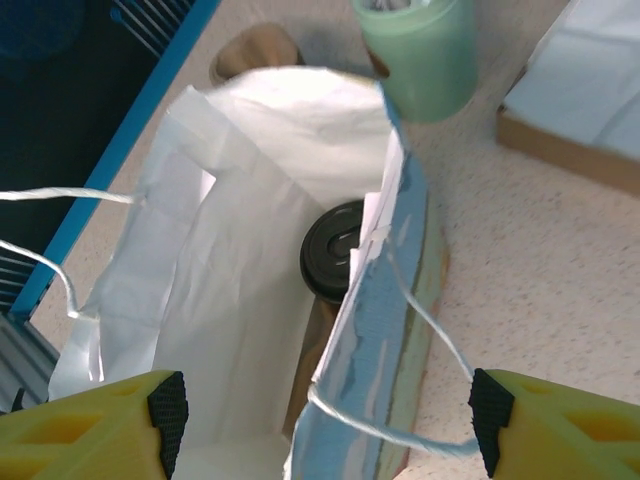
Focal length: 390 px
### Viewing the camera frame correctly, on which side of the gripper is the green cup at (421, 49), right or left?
right

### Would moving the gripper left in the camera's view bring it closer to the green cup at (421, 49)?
no

